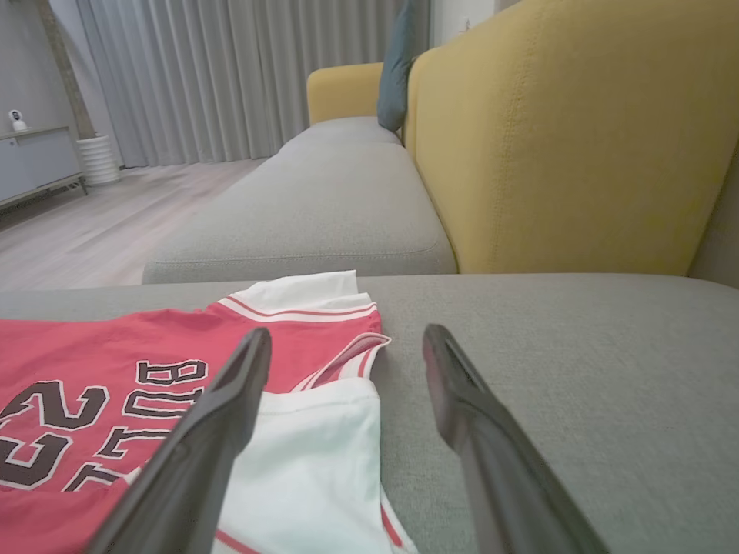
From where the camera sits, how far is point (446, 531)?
181 mm

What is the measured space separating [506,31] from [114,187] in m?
3.36

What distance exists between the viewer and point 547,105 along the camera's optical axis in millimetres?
475

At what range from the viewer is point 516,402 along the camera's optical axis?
0.832ft

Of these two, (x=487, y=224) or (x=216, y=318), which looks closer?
(x=216, y=318)

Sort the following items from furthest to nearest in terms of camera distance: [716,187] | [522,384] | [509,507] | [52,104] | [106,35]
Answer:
1. [106,35]
2. [52,104]
3. [716,187]
4. [522,384]
5. [509,507]

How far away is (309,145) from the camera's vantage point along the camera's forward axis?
1593 millimetres

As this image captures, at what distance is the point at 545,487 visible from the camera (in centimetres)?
6.2

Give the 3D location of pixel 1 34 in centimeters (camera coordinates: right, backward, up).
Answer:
(-255.4, -245.1, 170.9)

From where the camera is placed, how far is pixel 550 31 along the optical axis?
46.0 cm

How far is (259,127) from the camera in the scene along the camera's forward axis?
12.006ft

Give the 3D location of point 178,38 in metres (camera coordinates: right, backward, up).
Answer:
(-1.684, -3.343, 2.108)

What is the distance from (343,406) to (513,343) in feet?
0.53

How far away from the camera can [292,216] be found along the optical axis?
28.07 inches

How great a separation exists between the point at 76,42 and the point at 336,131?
297.1cm

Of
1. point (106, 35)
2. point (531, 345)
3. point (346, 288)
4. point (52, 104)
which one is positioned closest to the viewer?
point (531, 345)

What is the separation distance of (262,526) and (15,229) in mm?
2845

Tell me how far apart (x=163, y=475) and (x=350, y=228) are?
62.1 cm

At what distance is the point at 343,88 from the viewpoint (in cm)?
265.3

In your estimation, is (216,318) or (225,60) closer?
(216,318)

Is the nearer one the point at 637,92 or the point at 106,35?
the point at 637,92

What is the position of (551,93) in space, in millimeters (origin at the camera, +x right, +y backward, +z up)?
(212, -471, 214)

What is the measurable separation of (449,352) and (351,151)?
1.32 meters
